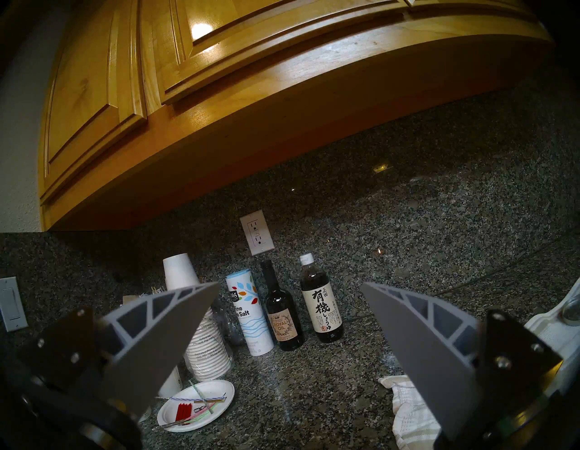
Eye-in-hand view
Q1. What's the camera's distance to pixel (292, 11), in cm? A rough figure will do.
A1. 28

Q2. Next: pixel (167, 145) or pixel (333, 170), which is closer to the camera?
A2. pixel (167, 145)

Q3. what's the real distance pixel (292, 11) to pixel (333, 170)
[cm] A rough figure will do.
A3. 35

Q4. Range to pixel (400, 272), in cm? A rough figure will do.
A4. 53

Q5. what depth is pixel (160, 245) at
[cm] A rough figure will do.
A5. 67

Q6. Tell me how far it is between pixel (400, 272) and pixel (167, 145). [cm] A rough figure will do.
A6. 57

